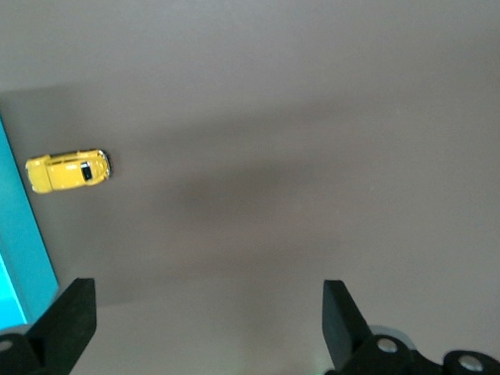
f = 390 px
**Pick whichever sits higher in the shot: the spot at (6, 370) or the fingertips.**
the fingertips

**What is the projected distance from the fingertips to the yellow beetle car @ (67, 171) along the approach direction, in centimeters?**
33.0 centimeters

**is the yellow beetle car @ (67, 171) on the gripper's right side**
no

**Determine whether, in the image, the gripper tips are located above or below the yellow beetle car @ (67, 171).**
below

